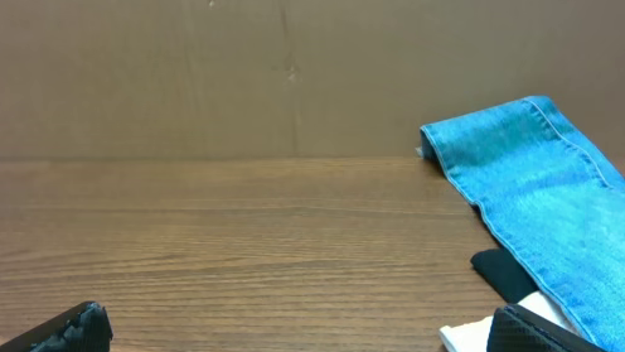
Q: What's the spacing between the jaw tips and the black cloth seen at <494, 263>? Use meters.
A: Close to 0.332 meters.
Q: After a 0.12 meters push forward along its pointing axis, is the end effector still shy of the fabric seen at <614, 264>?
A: Yes
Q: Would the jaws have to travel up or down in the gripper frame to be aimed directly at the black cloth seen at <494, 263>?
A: Shift down.
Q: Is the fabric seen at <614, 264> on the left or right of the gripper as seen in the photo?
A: Easy: right.
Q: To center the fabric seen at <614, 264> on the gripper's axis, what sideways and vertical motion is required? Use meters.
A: It's 0.247 meters to the right and 0.125 meters down.
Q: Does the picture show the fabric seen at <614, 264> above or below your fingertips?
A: In the picture, the fabric seen at <614, 264> is above the fingertips.
